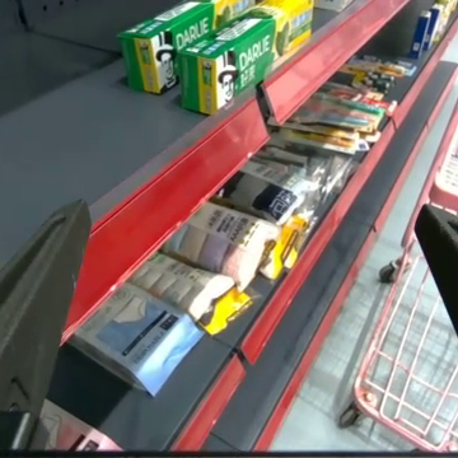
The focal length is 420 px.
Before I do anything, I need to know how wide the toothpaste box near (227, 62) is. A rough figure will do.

5 centimeters

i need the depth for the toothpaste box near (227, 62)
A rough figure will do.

29 centimeters

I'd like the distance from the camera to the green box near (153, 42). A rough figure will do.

31 centimeters

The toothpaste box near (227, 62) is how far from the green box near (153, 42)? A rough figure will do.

6 centimeters

